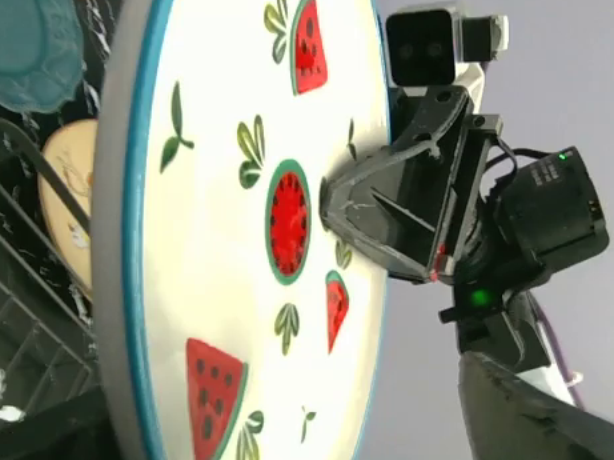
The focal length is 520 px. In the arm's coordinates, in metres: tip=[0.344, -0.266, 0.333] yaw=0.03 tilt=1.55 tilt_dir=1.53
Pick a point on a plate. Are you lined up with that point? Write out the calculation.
Plate: at (240, 318)
Spot straight below the gripper: (260, 366)
Error right in the image ≈ -0.021 m
Error up in the image ≈ 0.004 m
Image right, in the arm's axes = (cos(yaw), sin(yaw)) = (cos(0.03), sin(0.03)) = (1.000, 0.030)
Image up, in the arm's axes = (-sin(yaw), cos(yaw)) = (-0.030, 1.000)
Move = error right · image right + error up · image up = -0.021 · (1.000, 0.030) + 0.004 · (-0.030, 1.000) = (-0.021, 0.003) m
Target = tip + move = (0.344, -0.266) + (-0.021, 0.003) = (0.323, -0.263) m
Length of the move = √((-0.021)² + 0.003²) = 0.021 m
Lined up (within 0.02 m)? 0.021 ≥ 0.02, so no
